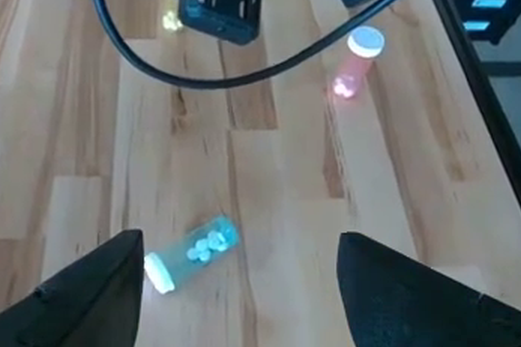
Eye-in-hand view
> To get the tool pointing straight at the pink white-capped bottle at pixel x=368, y=41, which way do I go and by how much in inches? Round it. Reply in plain English.
Aligning the claw with the pink white-capped bottle at pixel x=368, y=41 in the gripper's own frame takes 5 in right and 1 in up.
> How far away does the pink white-capped bottle at pixel x=368, y=41 sit from the point where this was shot in inches? Round it. Reply in plain English.
Measured from the camera, the pink white-capped bottle at pixel x=368, y=41 is 15 in away.
